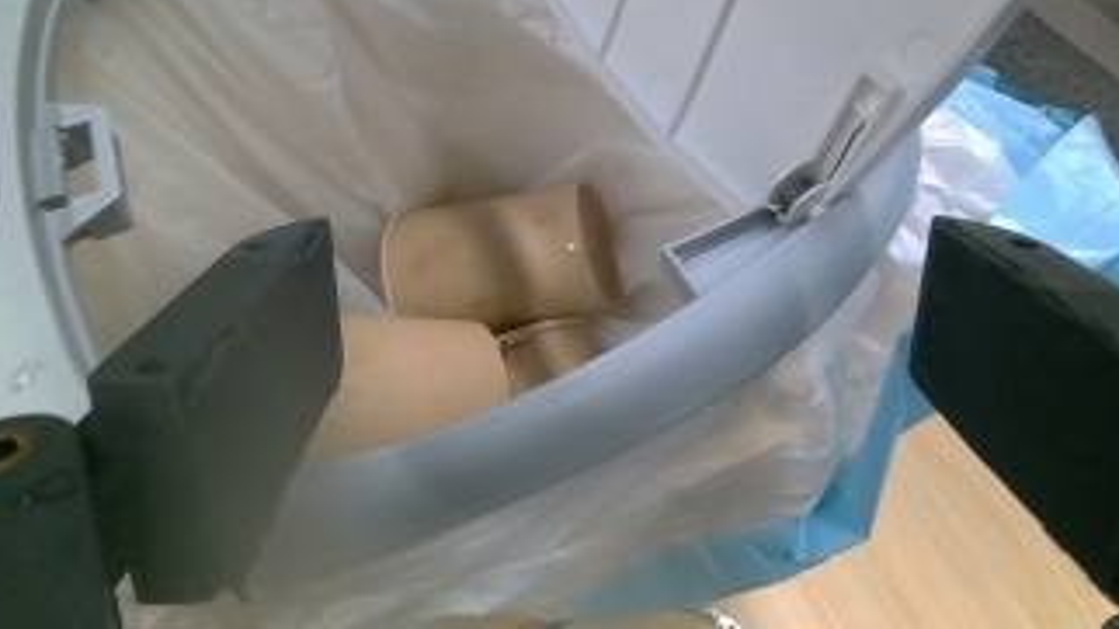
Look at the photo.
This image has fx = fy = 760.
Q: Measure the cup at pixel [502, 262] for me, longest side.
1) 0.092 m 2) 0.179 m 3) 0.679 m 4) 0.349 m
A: 1
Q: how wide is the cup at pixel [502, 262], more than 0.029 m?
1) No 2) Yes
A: 2
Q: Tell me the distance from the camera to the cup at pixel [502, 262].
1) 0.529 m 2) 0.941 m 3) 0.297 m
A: 3
